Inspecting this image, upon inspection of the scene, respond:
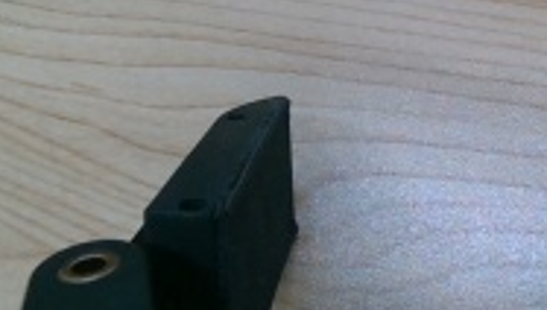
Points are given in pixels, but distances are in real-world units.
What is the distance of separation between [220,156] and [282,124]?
0.045ft

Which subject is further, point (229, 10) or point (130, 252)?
point (229, 10)

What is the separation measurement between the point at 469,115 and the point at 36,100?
0.082 metres

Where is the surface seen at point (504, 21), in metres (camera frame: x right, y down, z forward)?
(0.047, -0.027, 0.122)

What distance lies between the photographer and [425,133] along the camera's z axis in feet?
0.373

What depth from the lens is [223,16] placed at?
0.438ft

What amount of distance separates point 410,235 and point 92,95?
0.067 m

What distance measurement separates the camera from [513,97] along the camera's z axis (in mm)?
114

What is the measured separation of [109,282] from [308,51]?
7.2 cm

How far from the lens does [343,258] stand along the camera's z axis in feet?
0.348

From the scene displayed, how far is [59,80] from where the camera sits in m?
0.133

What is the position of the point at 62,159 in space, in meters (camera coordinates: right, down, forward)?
(-0.037, 0.000, 0.124)

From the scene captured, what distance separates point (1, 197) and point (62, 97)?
0.83 inches

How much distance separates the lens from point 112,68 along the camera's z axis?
5.20 inches

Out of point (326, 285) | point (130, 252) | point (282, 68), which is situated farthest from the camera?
point (282, 68)

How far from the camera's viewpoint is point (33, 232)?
11.9 centimetres

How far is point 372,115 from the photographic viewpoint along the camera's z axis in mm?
117

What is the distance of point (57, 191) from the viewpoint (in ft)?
0.398

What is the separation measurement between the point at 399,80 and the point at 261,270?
0.054m

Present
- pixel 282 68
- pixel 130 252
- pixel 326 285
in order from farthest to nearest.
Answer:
pixel 282 68 → pixel 326 285 → pixel 130 252

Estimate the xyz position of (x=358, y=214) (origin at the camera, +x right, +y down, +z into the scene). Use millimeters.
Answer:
(15, 10, 109)

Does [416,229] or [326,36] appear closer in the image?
[416,229]
